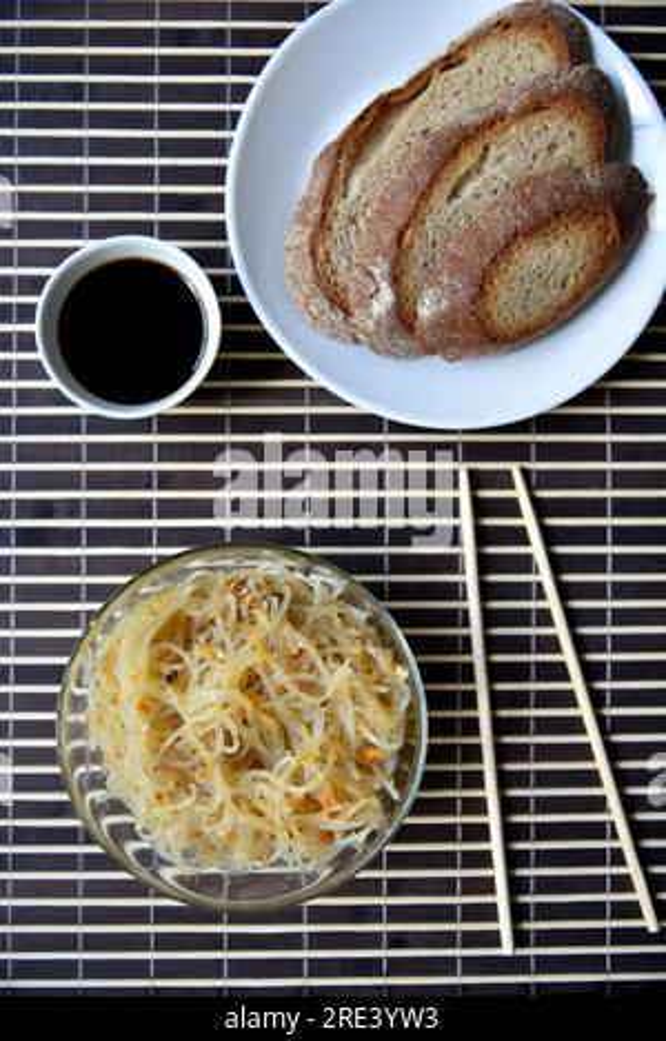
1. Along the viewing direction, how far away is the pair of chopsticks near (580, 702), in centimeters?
86.1 centimeters.
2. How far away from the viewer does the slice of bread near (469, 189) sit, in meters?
0.818 meters.
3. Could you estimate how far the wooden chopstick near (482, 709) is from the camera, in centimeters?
85.5 centimeters.
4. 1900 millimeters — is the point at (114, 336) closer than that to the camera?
Yes.
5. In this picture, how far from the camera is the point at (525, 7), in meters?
0.816 meters.
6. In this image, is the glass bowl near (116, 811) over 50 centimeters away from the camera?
Yes.
